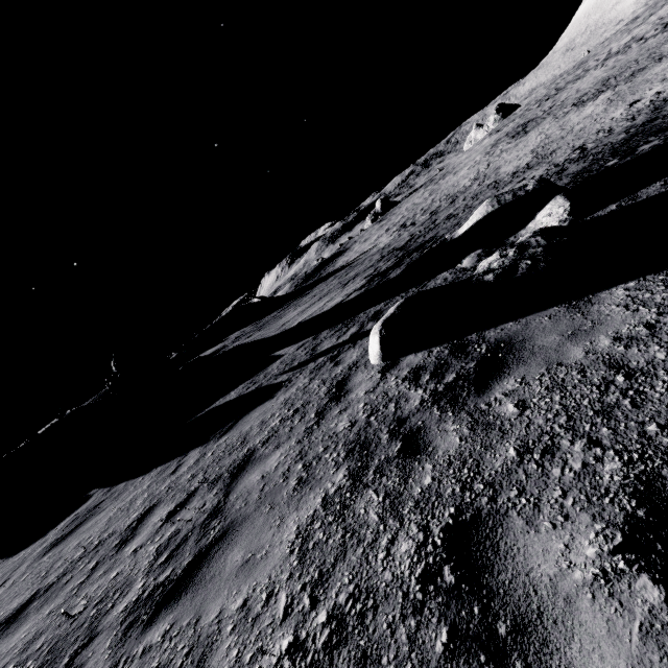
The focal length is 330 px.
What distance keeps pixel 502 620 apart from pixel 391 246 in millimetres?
31669

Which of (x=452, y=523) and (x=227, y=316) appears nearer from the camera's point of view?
(x=452, y=523)

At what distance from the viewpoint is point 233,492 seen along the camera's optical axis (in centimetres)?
479

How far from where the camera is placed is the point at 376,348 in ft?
19.4

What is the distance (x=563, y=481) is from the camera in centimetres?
225

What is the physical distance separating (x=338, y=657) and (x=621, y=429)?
7.89 ft

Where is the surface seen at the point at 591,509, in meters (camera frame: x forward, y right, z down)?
(2.00, 1.54, 1.05)

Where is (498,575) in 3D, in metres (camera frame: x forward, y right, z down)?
(1.96, 0.97, 1.42)

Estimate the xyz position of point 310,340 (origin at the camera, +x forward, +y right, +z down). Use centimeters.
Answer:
(1166, -82, 24)

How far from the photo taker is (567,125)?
2803cm

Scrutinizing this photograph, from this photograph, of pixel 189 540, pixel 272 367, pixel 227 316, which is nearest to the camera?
pixel 189 540

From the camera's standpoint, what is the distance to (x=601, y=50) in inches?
2894

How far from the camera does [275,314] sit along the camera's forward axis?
35.1 meters

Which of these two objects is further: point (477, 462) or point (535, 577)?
point (477, 462)

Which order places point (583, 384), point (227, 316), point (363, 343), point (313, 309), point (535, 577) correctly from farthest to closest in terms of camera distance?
point (227, 316)
point (313, 309)
point (363, 343)
point (583, 384)
point (535, 577)

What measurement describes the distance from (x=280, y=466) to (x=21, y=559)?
782 cm

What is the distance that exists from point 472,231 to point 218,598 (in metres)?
11.0

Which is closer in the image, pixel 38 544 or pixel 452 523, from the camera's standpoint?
pixel 452 523

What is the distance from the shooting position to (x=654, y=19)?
2020 inches

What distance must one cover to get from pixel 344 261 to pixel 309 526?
59.0 metres

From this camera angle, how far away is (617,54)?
1859 inches

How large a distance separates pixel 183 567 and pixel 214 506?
913 millimetres

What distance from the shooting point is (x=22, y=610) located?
5.23 metres
